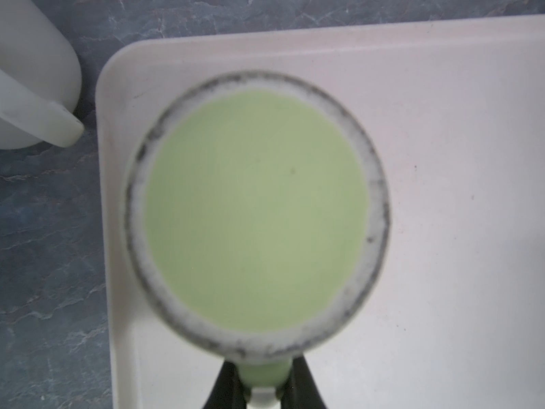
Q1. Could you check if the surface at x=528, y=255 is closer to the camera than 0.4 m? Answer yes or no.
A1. Yes.

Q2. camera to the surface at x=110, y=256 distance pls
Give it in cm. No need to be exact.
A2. The z-distance from the camera to the surface at x=110, y=256 is 14 cm.

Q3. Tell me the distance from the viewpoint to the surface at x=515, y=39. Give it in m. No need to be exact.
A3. In camera coordinates, the surface at x=515, y=39 has a depth of 0.19 m.

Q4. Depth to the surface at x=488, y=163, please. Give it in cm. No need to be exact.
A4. The surface at x=488, y=163 sits 17 cm from the camera.

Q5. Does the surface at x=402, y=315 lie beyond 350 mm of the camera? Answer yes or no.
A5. No.

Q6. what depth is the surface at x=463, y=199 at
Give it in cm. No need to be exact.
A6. The camera is separated from the surface at x=463, y=199 by 17 cm.

